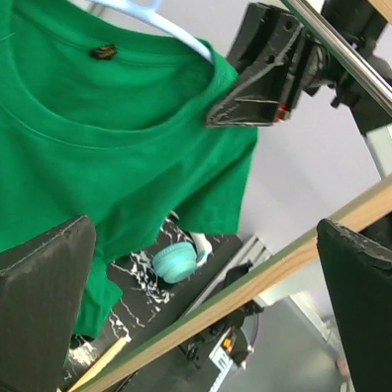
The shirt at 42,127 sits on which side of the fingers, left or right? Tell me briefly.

Left, no doubt.

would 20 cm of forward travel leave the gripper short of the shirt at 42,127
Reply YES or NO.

NO

